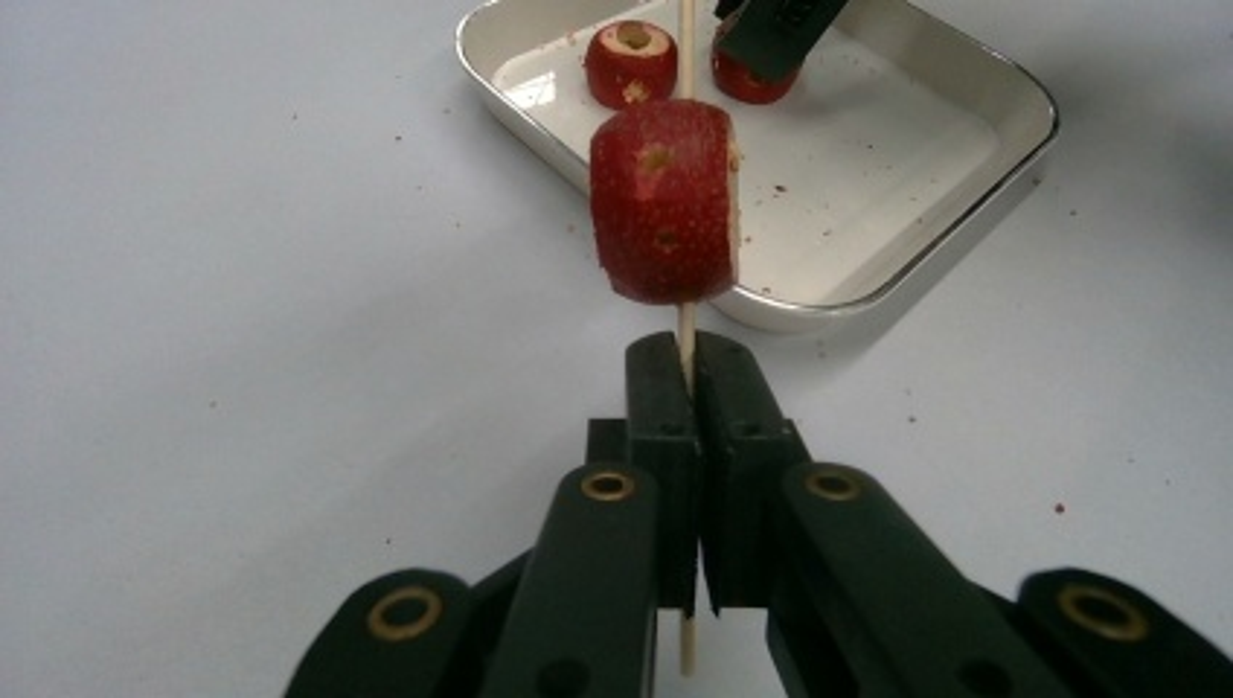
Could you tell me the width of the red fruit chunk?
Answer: That'd be about 17 millimetres.
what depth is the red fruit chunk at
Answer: The camera is 75 millimetres from the red fruit chunk.
